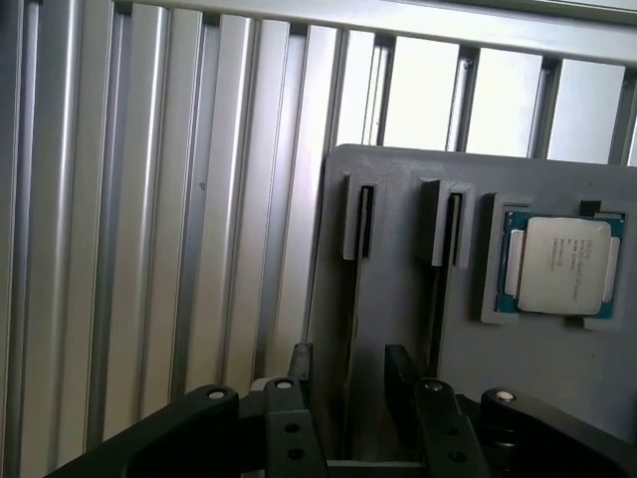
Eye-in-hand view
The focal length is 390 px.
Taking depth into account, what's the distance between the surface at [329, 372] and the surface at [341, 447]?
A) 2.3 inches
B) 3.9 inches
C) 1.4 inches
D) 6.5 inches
C
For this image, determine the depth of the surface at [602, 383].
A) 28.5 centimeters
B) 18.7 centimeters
B
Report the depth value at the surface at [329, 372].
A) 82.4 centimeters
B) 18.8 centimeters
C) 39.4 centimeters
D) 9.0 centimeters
B
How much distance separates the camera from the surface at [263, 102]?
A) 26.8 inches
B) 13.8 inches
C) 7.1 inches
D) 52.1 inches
C
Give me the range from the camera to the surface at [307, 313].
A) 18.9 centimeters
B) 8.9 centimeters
A
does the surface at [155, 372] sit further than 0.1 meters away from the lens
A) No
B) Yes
B
